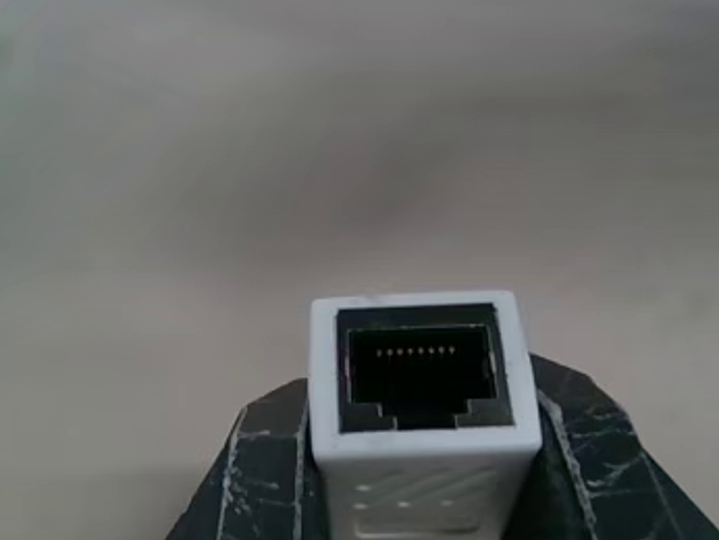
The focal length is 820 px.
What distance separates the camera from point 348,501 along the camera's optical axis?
80mm

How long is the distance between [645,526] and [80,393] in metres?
0.105

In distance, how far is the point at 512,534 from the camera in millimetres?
82

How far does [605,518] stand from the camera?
0.065 m

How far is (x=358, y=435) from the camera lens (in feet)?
0.247

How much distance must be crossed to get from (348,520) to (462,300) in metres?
0.026

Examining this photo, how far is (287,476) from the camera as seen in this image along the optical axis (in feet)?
0.230

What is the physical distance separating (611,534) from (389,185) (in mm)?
123

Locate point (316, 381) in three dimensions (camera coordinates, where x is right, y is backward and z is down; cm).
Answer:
(-0.4, -8.0, 1.1)

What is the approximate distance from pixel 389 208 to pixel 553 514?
0.111 metres

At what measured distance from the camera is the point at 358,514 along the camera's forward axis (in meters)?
0.081

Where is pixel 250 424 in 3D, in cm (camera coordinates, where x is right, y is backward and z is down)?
(-1.0, -7.8, 1.5)

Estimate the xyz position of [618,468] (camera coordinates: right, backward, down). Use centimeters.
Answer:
(2.2, -7.0, 1.7)

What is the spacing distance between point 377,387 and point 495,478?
17 mm

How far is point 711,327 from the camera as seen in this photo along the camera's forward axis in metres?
0.157

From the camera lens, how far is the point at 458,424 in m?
0.077

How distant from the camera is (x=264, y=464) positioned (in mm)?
72
